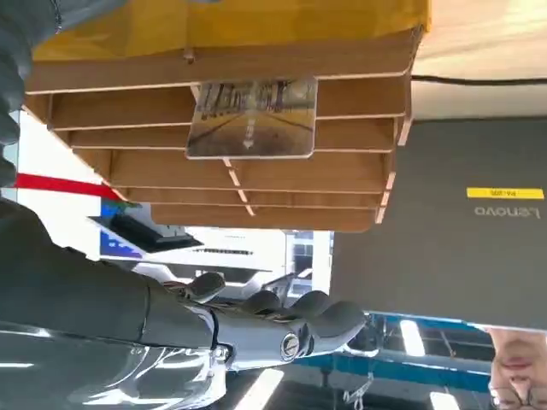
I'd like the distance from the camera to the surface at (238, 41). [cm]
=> 16.1 centimetres
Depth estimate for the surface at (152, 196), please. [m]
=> 0.294 metres
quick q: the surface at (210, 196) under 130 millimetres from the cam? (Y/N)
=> N
